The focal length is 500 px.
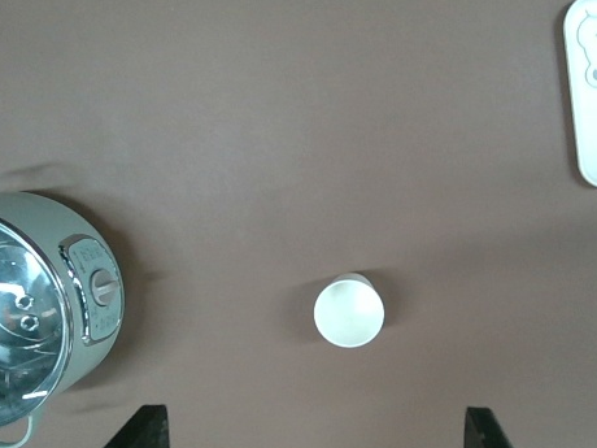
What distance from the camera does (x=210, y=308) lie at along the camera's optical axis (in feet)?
2.145

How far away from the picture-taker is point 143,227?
651 mm

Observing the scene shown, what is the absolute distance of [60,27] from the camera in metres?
0.632

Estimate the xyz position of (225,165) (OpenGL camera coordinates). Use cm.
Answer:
(-8.8, 7.1, -62.9)

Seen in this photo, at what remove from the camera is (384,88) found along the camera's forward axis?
1.953 ft

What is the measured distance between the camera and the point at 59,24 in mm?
632

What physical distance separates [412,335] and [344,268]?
12.3 cm

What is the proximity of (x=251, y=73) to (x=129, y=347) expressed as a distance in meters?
0.382

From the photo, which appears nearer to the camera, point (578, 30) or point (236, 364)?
point (578, 30)

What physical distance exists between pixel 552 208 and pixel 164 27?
1.682 feet

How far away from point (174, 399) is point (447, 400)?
0.359 m

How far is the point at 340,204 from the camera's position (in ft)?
2.027

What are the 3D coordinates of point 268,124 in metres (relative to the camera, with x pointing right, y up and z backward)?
(-0.035, 0.120, -0.617)

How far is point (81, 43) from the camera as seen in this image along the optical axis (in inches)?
24.86

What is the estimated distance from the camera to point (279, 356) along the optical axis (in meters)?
0.651

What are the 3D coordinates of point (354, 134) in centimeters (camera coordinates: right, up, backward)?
(6.9, 10.7, -60.6)

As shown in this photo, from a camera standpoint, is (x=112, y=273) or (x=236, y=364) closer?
(x=112, y=273)

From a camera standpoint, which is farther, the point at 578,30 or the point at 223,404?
the point at 223,404

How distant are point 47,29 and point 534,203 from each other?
2.032 feet

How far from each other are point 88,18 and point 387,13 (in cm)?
35.2

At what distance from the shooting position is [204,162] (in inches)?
24.87
